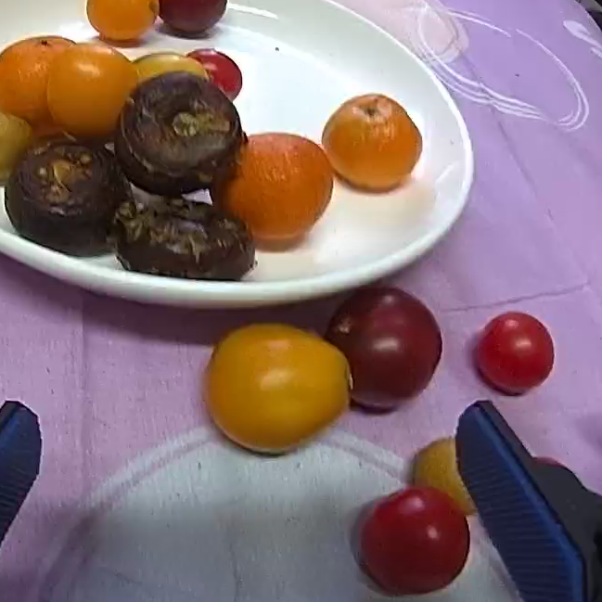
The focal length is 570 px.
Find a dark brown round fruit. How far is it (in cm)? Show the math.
Pixel: (180, 134)
Opposite edges: (132, 181), (217, 88)
Size in pixels = √((217 − 132)² + (181 − 88)²) = 126 px
Real size ≈ 4.1 cm
Distance from the camera = focal length × real size ÷ size in pixels = 570 × 4.1 ÷ 126 = 18.5 cm
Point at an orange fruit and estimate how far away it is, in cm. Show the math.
Pixel: (371, 138)
Opposite edges: (345, 102), (399, 183)
Size in pixels = √((399 − 345)² + (183 − 102)²) = 97 px
Real size ≈ 4.2 cm
Distance from the camera = focal length × real size ÷ size in pixels = 570 × 4.2 ÷ 97 = 24.7 cm
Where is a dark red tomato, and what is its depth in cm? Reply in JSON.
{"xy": [417, 536], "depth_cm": 13.6}
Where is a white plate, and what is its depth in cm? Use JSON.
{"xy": [303, 50], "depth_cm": 32.0}
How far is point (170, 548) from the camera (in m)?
0.144
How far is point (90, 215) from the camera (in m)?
0.176
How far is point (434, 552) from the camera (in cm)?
13.4
